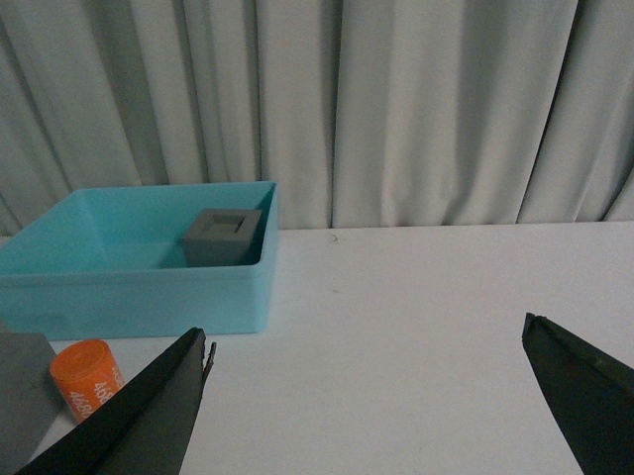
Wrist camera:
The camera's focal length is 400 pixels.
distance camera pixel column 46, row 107 56.8 cm
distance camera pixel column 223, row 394 40.6 cm
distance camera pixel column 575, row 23 52.6 cm
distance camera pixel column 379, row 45 52.1 cm
